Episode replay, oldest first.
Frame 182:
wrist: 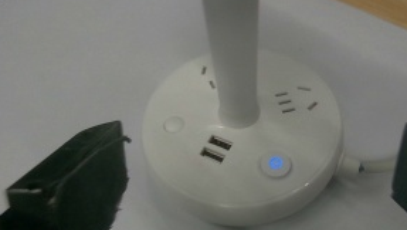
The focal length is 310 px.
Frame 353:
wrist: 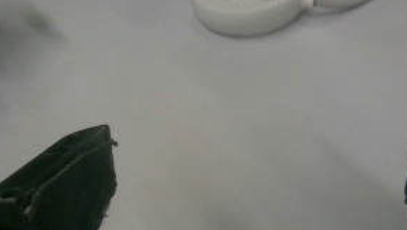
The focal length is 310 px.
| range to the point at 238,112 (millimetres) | 236 |
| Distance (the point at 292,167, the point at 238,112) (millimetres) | 61 |
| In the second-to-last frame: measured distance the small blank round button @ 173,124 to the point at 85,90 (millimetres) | 105 |
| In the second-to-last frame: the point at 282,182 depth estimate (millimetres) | 147 |
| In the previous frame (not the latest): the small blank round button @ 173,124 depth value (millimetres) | 179 |
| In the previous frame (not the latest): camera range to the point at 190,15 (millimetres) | 293 |
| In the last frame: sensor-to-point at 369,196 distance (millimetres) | 176 |
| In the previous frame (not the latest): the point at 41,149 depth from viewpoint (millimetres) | 218 |
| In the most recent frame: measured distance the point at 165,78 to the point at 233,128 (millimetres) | 86 |
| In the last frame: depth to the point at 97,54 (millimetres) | 321 |
